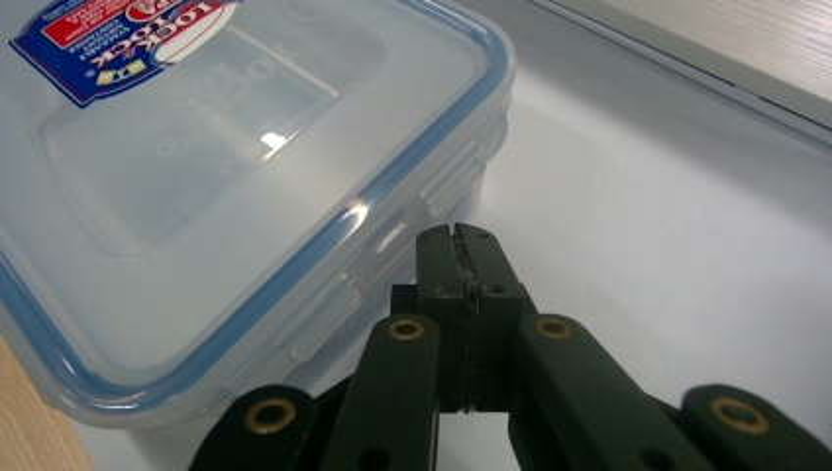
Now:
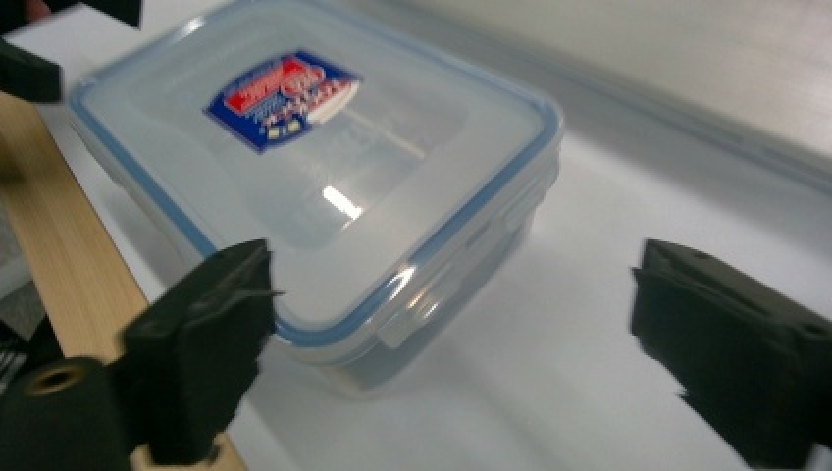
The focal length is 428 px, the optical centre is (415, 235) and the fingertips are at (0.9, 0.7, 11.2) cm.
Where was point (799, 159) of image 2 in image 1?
[798, 110]
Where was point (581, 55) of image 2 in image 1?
out of view
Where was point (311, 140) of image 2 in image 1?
[160, 85]
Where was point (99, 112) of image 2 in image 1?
out of view
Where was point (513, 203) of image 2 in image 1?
[440, 177]
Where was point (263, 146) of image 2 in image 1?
[89, 95]
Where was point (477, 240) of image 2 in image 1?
[387, 234]
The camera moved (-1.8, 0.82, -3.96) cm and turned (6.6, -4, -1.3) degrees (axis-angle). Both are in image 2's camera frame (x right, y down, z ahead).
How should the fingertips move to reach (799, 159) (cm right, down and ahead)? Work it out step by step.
Match in image 1: (798, 110)
Lens distortion: small
With the camera's turn undone = (798, 110) rotated by (-6.6, 4, 1.3) degrees = (846, 165)
Parallax in x = 846 − 799 = 47 px
Pixels from centre = 846 − 415 = 431 px
Depth = (focal length × move right − pixels from centre × move ahead) ÷ parallax = (428 × (-1.8) − 431 × (-3.96)) ÷ 47 = (-770.4 − (-1706.76)) ÷ 47 = 936.36 ÷ 47 = 19.9 cm
Right of the camera ≈ 18.1 cm
Down from the camera ≈ -3.5 cm
Offset = (right, down, depth) − fingertips = (18.1, -3.5, 19.9) − (0.9, 0.7, 11.2) = (17.2, -4.2, 8.7) cm
Between the fingers? no
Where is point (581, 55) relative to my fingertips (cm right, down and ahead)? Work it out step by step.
Match in image 1: out of view, so can't triangulate
Depth by eye ≈ 25.1 cm
Right of the camera ≈ 9.9 cm
Down from the camera ≈ -10.6 cm
Offset = (right, down, depth) − fingertips = (9.9, -10.6, 25.1) − (0.9, 0.7, 11.2) = (9.0, -11.3, 13.9) cm
Between the fingers? no
